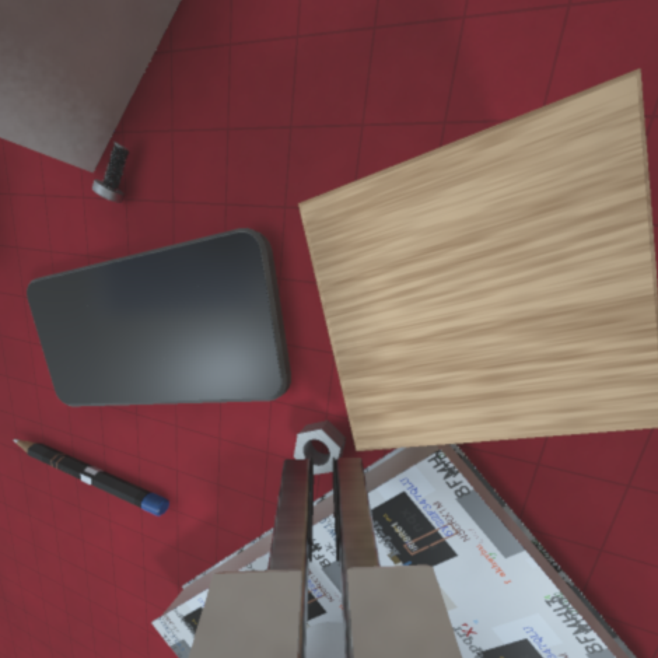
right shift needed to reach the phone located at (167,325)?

no

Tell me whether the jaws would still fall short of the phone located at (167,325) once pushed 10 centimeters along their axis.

no

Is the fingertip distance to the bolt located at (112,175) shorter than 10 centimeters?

no

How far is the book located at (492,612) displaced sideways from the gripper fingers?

right: 5.8 centimeters

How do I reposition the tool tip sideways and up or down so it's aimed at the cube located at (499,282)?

right: 3.2 centimeters, up: 7.1 centimeters

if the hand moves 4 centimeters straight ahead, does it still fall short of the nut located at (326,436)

no

